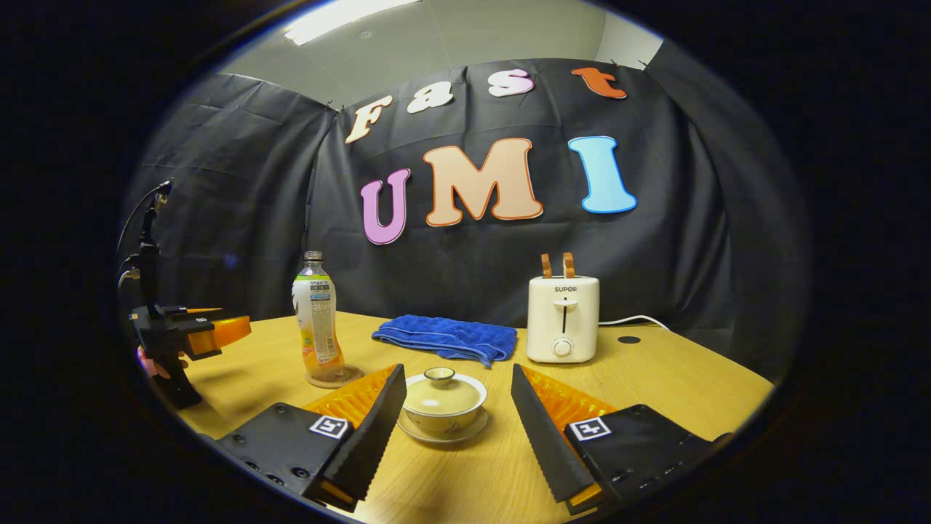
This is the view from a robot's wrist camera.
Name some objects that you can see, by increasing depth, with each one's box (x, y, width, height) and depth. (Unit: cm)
white lidded bowl: [403, 367, 84, 69]; 17.3 cm
white saucer: [397, 407, 92, 37]; 17.6 cm
plastic drink bottle: [292, 251, 53, 131]; 27.5 cm
white toaster: [526, 276, 73, 87]; 36.0 cm
blue towel: [372, 315, 144, 53]; 47.5 cm
blue letter I: [568, 136, 69, 77]; 57.3 cm
orange letter M: [423, 138, 120, 88]; 68.5 cm
white letter: [407, 81, 46, 33]; 78.9 cm
purple letter U: [361, 169, 49, 76]; 90.4 cm

